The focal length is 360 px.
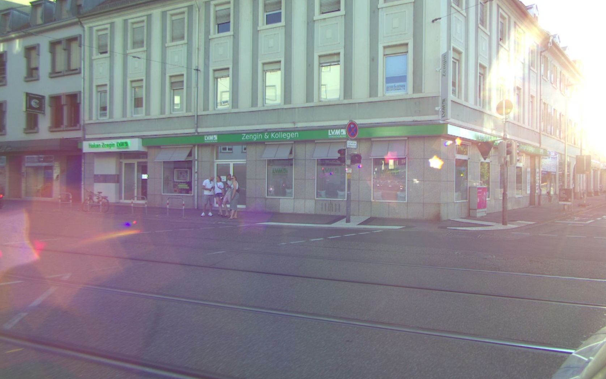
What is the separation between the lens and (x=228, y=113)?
706 inches

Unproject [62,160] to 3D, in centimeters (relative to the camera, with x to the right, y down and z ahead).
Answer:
(-1561, -178, 2288)

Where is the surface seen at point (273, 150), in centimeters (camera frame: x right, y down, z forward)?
(-139, -173, 1656)

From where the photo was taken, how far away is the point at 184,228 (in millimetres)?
11162

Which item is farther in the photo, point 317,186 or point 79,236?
point 317,186

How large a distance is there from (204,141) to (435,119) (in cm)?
1088

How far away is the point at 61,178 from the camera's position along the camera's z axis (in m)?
22.9

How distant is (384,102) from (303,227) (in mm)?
6579

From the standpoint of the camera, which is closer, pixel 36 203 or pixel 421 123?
pixel 421 123

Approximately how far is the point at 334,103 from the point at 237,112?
5032 millimetres

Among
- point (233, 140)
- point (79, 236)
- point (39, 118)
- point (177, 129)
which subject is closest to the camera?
point (79, 236)

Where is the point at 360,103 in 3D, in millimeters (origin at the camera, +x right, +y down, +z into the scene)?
(2467, -3584, 15401)

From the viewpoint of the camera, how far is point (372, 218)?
578 inches

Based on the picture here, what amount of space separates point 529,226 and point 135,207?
59.9 feet

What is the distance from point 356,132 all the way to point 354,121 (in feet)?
1.34

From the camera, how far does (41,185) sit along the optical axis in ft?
78.2

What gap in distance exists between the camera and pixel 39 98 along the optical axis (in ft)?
75.0

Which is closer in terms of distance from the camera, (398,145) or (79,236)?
(79,236)

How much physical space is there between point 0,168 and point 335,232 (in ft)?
91.9

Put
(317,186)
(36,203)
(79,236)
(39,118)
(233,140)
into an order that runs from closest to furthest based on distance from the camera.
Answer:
(79,236) → (317,186) → (233,140) → (36,203) → (39,118)

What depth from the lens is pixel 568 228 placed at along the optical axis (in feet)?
42.0

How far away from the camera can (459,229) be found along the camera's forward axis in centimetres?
1193

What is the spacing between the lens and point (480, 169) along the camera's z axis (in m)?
18.4
